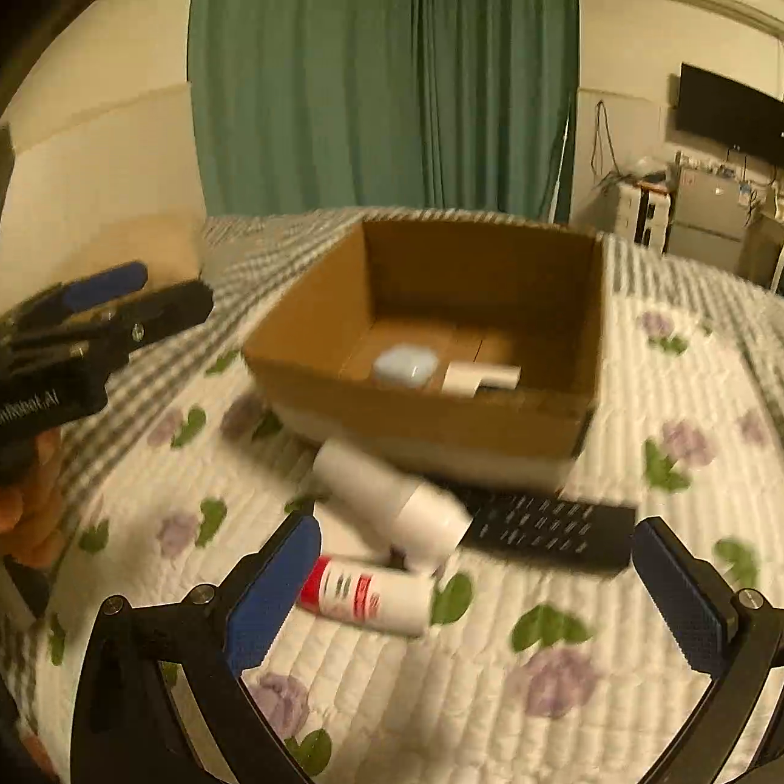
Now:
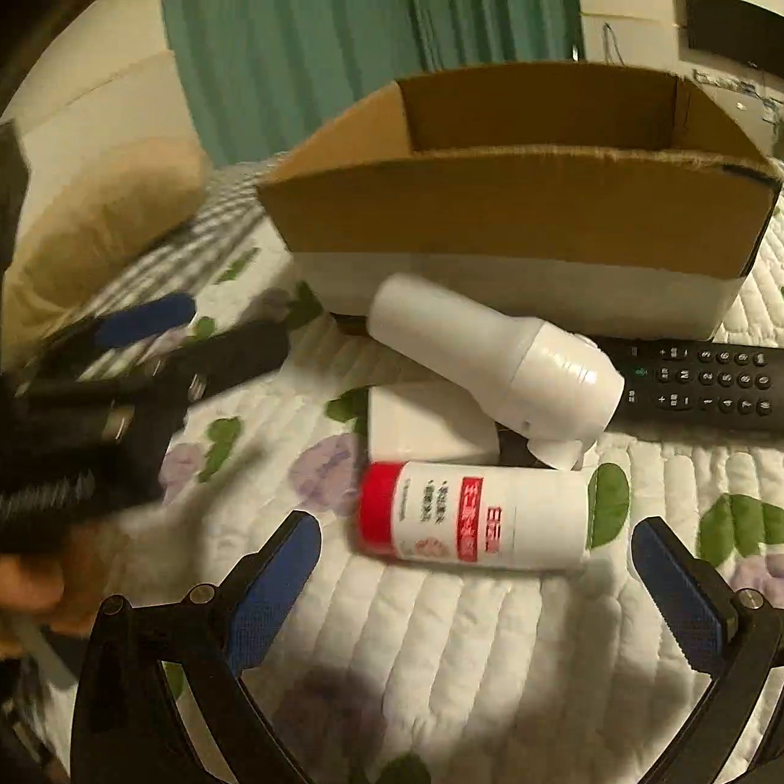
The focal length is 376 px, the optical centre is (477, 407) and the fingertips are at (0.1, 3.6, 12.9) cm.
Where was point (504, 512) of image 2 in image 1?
[381, 597]
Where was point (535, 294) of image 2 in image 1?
[427, 458]
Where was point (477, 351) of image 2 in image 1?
[376, 497]
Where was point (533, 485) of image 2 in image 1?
[400, 584]
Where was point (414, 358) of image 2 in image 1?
[339, 494]
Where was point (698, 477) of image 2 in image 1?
[526, 589]
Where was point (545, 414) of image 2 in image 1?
[411, 542]
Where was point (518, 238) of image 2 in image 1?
[410, 431]
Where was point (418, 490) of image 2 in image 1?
[335, 576]
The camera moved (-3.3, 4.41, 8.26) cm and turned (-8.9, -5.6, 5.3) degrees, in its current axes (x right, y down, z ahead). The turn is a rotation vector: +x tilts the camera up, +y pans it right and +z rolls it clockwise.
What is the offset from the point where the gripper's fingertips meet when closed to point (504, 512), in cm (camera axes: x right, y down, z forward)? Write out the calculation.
In image 1: (381, 597)
Lens distortion: too large to triangulate
Estimated depth ≈ 11.2 cm
Right of the camera = (x - centre x) * depth / focal length = (504 - 477) * 11.2 / 376 = 0.8 cm
Down from the camera = (y - centre y) * depth / focal length = (512 - 407) * 11.2 / 376 = 3.1 cm
Offset = (right, down, depth) - fingertips = (0.8, 3.1, 11.2) - (0.1, 3.6, 12.9) = (0.7, -0.5, -1.7) cm
Between the fingers? yes
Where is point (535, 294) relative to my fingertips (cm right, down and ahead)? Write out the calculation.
In image 1: (427, 458)
Lens distortion: small
Without the rotation = (427, 458) rotated by (8.9, 5.6, -5.3) degrees = (467, 402)
Parallax in y = 402 - 294 = 108 px
Pixels from centre = 402 - 407 = -5 px
Depth = (focal length * move down - pixels from centre * move ahead) / parallax = (376 * 4.41 - (-5) * 8.26) / 108 = (1658.16 - (-41.3)) / 108 = 1699.46 / 108 = 15.7 cm
Right of the camera ≈ 2.5 cm
Down from the camera ≈ -4.9 cm
Offset = (right, down, depth) - fingertips = (2.5, -4.9, 15.7) - (0.1, 3.6, 12.9) = (2.4, -8.5, 2.8) cm
Between the fingers? no
